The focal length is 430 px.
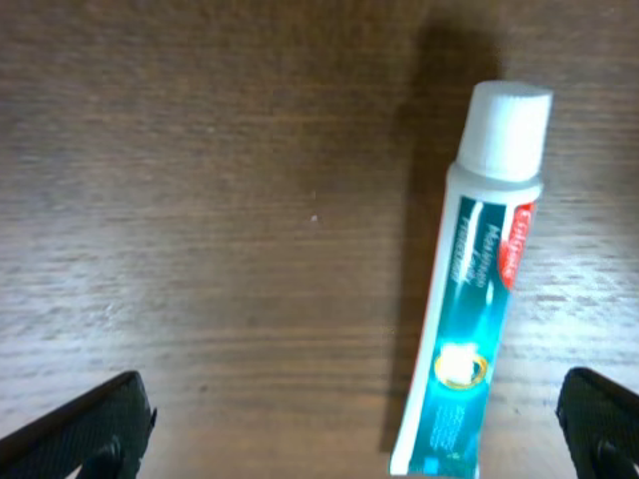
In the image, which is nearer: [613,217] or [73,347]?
[613,217]

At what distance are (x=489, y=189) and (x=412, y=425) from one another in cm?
9.1

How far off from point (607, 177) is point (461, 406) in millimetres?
80

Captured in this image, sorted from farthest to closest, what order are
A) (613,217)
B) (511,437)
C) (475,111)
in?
(511,437) → (613,217) → (475,111)

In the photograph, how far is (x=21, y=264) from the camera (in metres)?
0.14

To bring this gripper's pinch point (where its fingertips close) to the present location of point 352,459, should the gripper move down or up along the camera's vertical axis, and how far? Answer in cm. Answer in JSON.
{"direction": "down", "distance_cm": 5.4}

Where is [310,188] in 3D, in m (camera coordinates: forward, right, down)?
(0.119, -0.002, -0.014)

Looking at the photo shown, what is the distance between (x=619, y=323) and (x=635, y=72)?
0.08 m

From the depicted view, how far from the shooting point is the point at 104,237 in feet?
0.43

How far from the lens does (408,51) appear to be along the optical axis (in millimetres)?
100

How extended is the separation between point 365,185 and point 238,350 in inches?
2.86

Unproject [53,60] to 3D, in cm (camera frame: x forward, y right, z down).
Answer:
(10.9, -6.3, -4.3)

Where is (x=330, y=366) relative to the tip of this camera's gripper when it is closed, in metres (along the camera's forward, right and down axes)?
(0.054, -0.004, 0.010)

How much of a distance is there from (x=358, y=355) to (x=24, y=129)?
0.379ft

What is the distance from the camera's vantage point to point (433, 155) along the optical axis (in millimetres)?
111

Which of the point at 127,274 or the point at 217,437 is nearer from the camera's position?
the point at 127,274

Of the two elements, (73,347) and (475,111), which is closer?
(475,111)

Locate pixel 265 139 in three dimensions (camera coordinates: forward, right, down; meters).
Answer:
(0.114, -0.014, -0.026)

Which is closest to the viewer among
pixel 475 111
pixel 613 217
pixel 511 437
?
pixel 475 111

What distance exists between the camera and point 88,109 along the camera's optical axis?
115mm

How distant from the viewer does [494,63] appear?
100 mm

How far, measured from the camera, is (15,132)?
119mm

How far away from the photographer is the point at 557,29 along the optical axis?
95 millimetres

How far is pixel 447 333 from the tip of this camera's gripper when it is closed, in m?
0.04

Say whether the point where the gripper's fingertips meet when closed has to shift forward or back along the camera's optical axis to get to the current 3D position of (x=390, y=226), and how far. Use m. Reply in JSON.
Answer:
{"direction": "forward", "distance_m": 0.027}

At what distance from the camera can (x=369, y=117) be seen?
109 mm
